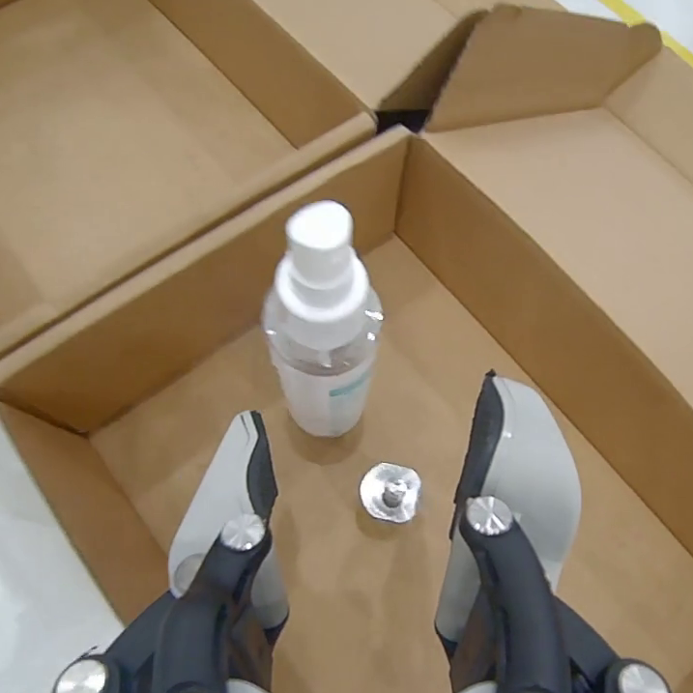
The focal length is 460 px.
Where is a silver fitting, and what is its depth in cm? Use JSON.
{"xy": [390, 491], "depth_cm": 18.5}
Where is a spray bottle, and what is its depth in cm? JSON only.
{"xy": [324, 338], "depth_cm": 14.0}
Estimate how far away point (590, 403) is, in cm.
23.0
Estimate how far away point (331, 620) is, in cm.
21.2
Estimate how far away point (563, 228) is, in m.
0.213
